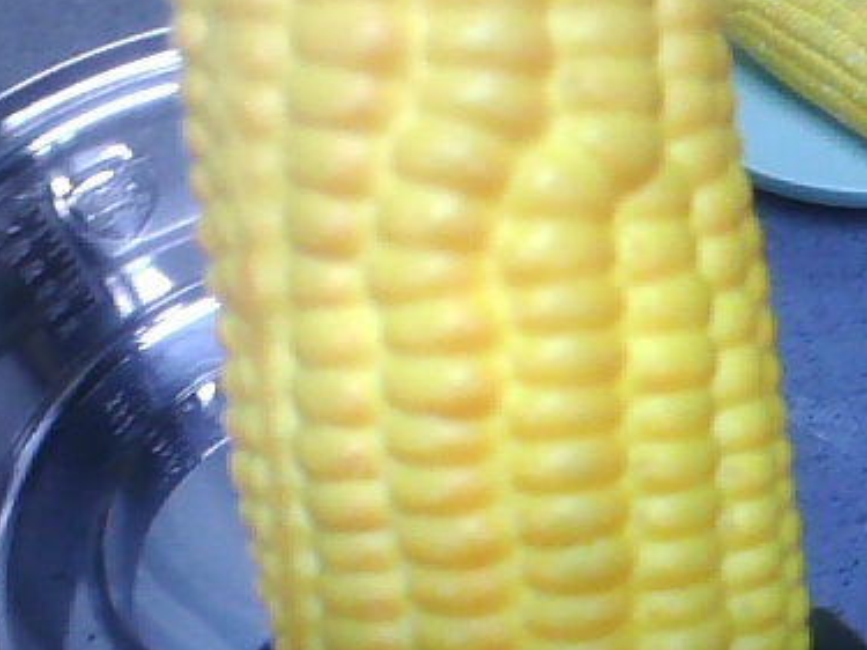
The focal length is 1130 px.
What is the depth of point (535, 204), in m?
0.079
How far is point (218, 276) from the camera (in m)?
0.090
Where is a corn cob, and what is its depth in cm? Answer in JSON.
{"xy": [488, 274], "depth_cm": 7.9}
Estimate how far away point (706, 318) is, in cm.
8.6
